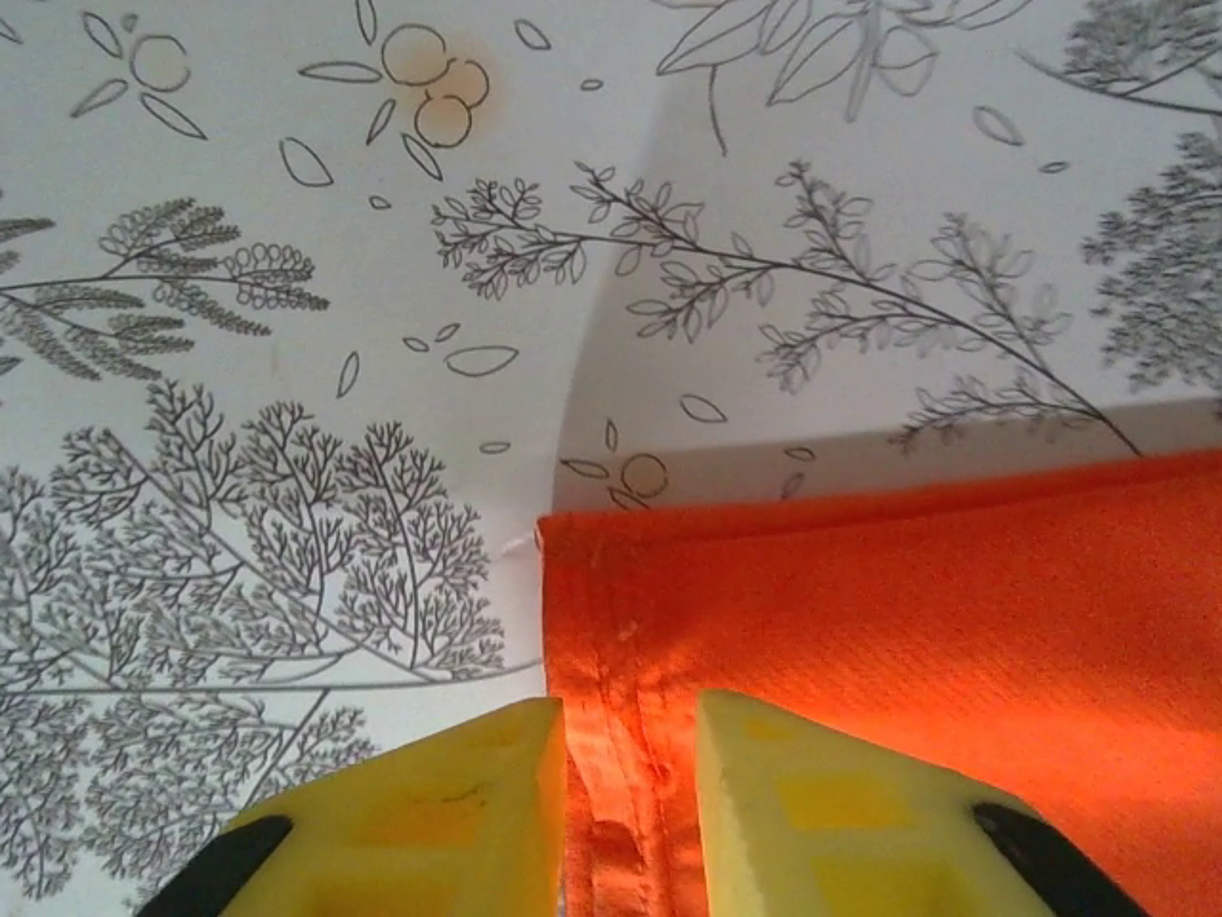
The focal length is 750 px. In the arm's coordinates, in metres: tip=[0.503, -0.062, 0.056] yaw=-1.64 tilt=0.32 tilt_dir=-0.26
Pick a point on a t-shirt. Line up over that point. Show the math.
T-shirt: pixel (917, 612)
Spot straight below the gripper: (621, 658)
Gap right in the picture ≈ 0.047 m
Gap up in the picture ≈ 0.005 m
Picture right, in the arm's axes = (cos(yaw), sin(yaw)) = (cos(-1.64), sin(-1.64)) = (-0.069, -0.998)
Picture up, in the arm's axes = (-sin(yaw), cos(yaw)) = (0.998, -0.069)
Move = gap right * picture right + gap up * picture up = 0.047 * (-0.069, -0.998) + 0.005 * (0.998, -0.069) = (0.002, -0.047) m
Goal = tip + move = (0.503, -0.062) + (0.002, -0.047) = (0.505, -0.109) m
Distance to move = sqrt(0.002^2 + (-0.047)^2) = 0.047 m
Lined up before moving (within 0.02 m)? 0.047 >= 0.02, so no
